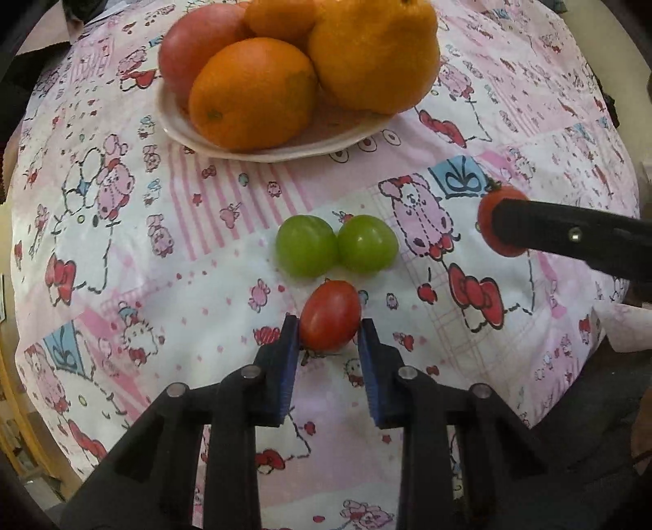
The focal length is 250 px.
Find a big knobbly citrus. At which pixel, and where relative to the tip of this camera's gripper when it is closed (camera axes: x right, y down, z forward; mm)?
(373, 53), offset (23, -137, -40)

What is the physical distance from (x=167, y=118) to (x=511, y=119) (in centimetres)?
31.9

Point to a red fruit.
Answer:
[192, 50]

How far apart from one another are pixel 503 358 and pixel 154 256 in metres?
0.24

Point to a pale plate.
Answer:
[203,140]

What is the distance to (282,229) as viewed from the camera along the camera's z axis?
0.13 meters

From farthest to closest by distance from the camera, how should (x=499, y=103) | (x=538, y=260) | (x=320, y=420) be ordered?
1. (x=499, y=103)
2. (x=538, y=260)
3. (x=320, y=420)

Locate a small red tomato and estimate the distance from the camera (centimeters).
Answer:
(330, 314), 10.8 centimeters

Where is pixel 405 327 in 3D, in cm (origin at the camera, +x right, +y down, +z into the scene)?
(4.7, 4.0, 14.3)

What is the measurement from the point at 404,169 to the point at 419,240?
2.05 inches

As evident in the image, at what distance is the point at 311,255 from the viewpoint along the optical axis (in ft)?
0.41

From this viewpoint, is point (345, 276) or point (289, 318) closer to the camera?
point (289, 318)

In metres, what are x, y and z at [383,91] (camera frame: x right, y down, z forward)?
(0.030, -0.092, 0.111)

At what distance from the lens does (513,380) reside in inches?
5.13

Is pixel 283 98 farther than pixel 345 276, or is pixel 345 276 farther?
pixel 345 276

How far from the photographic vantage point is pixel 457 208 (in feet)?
0.53

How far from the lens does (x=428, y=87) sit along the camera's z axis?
0.380ft

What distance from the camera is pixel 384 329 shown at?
14.3 cm

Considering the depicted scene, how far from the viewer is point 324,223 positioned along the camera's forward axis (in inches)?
5.27

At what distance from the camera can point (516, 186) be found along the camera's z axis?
16.7cm

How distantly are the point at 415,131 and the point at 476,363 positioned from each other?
0.18 metres
